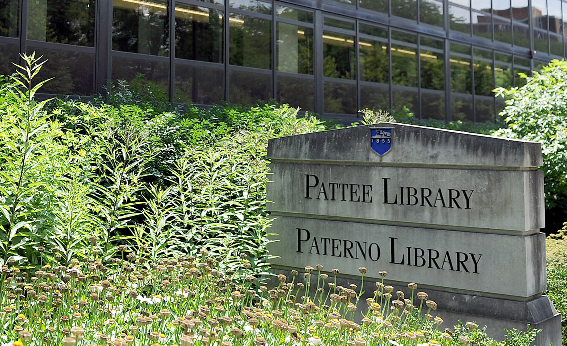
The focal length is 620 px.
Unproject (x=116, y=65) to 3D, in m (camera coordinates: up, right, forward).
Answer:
(2.19, -3.39, 12.96)

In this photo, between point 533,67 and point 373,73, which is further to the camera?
point 533,67

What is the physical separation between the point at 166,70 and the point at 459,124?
8.94 m

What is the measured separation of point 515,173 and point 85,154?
4264mm

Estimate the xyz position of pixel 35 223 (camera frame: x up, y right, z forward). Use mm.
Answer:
(-417, -2027, 5185)

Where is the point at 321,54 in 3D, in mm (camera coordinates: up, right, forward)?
(3084, 1009, 16242)

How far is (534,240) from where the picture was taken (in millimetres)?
4832

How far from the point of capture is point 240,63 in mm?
14754

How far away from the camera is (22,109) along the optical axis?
5587mm

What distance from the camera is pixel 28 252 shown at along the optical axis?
5132 mm

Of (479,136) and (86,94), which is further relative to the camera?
(86,94)

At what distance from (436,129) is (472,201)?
0.70 metres

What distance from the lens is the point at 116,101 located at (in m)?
11.2

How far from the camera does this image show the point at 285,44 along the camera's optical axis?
15.6 m

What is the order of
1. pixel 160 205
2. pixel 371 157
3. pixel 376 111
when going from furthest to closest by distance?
pixel 376 111
pixel 160 205
pixel 371 157

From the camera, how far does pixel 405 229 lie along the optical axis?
5424 mm

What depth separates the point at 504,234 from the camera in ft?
16.0

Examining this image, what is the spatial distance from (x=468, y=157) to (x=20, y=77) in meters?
9.09

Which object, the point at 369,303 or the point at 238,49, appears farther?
the point at 238,49

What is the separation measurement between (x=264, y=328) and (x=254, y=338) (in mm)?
606

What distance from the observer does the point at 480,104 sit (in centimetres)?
2117

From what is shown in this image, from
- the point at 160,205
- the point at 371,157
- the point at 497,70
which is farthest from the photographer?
the point at 497,70

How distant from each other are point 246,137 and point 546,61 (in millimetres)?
19134
